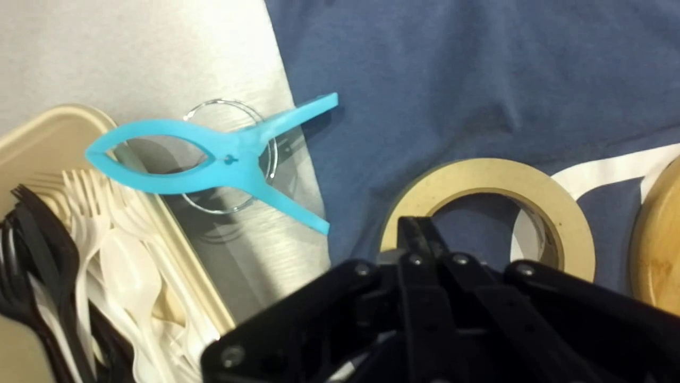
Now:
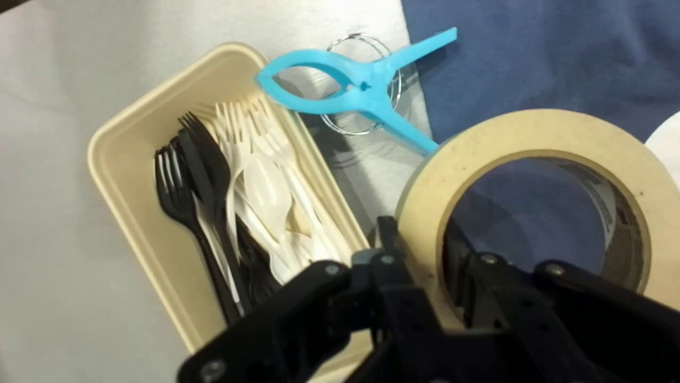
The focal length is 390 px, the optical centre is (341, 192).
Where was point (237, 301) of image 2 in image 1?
out of view
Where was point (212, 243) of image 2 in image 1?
[61, 341]
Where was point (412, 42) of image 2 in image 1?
[294, 104]
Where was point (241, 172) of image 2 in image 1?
[97, 252]
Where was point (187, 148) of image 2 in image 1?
[27, 225]
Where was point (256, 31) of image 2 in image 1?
[118, 86]
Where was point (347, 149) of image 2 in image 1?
[229, 219]
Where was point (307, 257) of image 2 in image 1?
[178, 353]
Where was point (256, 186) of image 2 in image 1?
[116, 269]
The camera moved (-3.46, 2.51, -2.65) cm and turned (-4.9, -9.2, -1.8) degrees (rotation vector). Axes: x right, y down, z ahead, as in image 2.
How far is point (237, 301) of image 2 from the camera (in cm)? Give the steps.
In image 1: out of view, so can't triangulate
Estimated depth ≈ 29.2 cm
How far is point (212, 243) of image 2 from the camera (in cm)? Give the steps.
In image 1: (61, 341)
Lens distortion: small
With the camera's turn undone = (61, 341) rotated by (4.9, 9.2, 1.8) degrees = (149, 285)
Shift in x = 149 - 212 = -63 px
Pixels from centre = 149 - 341 = -192 px
Depth = (focal length * move right - pixels from centre * move ahead) / shift = (390 * (-3.46) - (-192) * (-2.65)) / (-63) = (-1349.4 - 508.8) / (-63) = -1858.2 / (-63) = 29.5 cm
